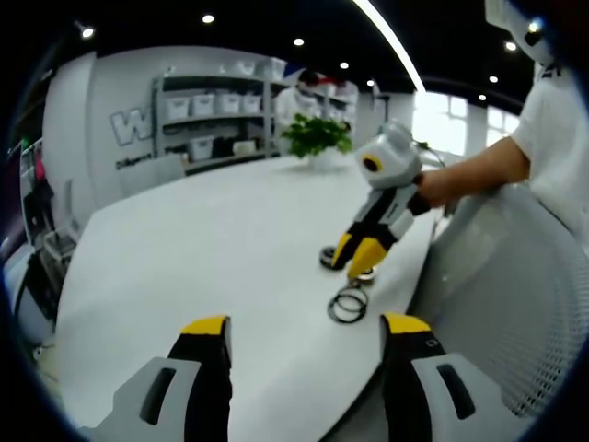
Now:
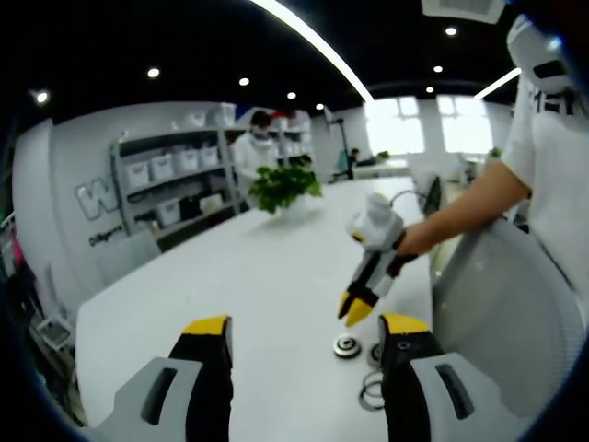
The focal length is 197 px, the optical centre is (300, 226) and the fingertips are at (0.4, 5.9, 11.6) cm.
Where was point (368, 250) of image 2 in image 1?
[379, 187]
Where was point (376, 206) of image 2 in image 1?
[400, 129]
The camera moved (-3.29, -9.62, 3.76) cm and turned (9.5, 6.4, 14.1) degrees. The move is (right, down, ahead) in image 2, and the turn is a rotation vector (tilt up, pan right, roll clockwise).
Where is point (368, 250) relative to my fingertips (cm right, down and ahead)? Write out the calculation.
Same point in image 1: (379, 187)
Lens distortion: too large to triangulate
Estimated depth ≈ 31.8 cm
Right of the camera ≈ 11.6 cm
Down from the camera ≈ 4.0 cm
From the fingertips = (right, down, depth) − fingertips = (11.6, 4.0, 31.8) − (0.4, 5.9, 11.6) = (11.2, -1.9, 20.2) cm
Would the fingertips close on that exact spot? no
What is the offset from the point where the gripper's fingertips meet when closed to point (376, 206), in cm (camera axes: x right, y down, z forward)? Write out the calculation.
Same point in image 1: (400, 129)
Lens distortion: too large to triangulate
Estimated depth ≈ 25.9 cm
Right of the camera ≈ 10.7 cm
Down from the camera ≈ -2.8 cm
From the fingertips = (right, down, depth) − fingertips = (10.7, -2.8, 25.9) − (0.4, 5.9, 11.6) = (10.3, -8.7, 14.3) cm
Would the fingertips close on that exact spot? no
